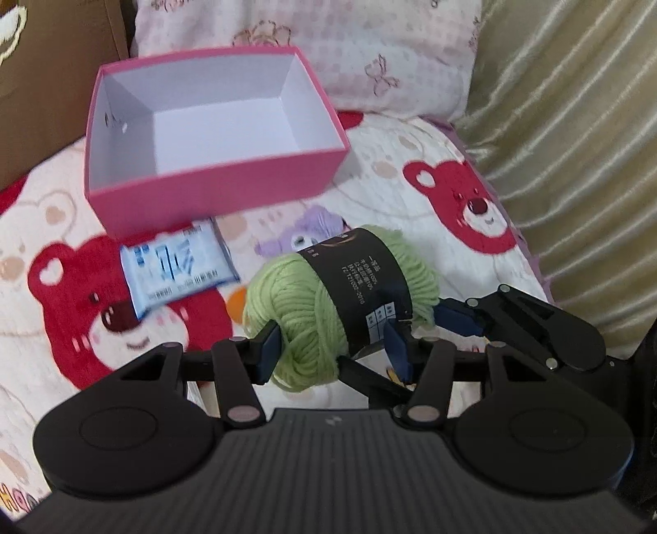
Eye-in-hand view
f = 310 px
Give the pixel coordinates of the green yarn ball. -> (296, 304)
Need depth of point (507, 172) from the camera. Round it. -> 75 centimeters
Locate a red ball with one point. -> not in the image
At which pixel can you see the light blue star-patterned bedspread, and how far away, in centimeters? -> light blue star-patterned bedspread not visible
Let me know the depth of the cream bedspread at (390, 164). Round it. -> 49 centimeters
